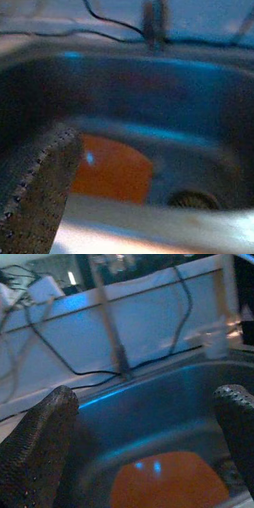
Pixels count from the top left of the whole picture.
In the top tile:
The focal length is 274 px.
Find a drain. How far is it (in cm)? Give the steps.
Location: (189, 199)
Edges: (170, 198), (217, 202)
Apparent size = sqrt((217 - 170)^2 + (202 - 198)^2) = 47 px
Real size: about 7.8 cm
Distance = focal length * real size / apparent size = 274 * 7.8 / 47 = 45.5 cm
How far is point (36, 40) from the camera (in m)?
0.607
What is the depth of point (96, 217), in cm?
19.0
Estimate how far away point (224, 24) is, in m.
0.549
